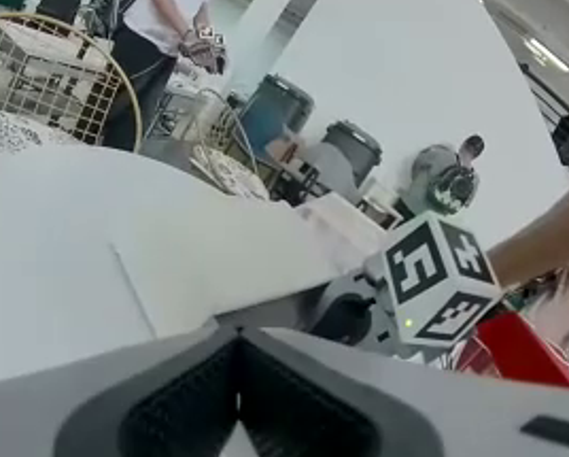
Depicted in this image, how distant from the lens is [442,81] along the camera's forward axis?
3265 millimetres

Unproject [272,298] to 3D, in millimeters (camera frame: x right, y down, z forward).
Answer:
(-11, 69, 316)

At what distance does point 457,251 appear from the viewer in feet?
0.802

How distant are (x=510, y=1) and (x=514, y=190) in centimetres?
519.1

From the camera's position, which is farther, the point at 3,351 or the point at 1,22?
the point at 1,22

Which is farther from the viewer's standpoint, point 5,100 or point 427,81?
point 427,81

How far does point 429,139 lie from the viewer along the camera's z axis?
3.440 m

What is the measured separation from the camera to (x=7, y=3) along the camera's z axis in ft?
9.358

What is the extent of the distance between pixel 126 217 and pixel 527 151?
4.309 metres

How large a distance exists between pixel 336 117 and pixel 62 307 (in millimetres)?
3675

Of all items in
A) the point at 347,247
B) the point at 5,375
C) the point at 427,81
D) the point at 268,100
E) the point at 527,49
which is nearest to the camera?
the point at 5,375

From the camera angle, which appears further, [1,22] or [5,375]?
[1,22]

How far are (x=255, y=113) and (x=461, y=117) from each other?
2.375 metres

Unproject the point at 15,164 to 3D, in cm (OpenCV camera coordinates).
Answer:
(-30.5, -6.3, 28.5)

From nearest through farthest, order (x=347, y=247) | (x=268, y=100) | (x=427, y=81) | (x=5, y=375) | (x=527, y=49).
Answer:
(x=5, y=375) < (x=347, y=247) < (x=268, y=100) < (x=427, y=81) < (x=527, y=49)

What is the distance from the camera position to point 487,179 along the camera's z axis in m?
3.444

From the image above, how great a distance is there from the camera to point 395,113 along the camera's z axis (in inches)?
135.20

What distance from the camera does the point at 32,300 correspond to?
0.203m

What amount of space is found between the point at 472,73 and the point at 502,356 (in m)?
3.187

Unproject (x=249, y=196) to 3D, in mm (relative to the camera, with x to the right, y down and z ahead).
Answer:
(-146, -133, 1340)

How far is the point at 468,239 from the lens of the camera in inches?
10.58

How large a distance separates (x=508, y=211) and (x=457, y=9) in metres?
2.416

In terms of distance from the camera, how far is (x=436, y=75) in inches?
128.35
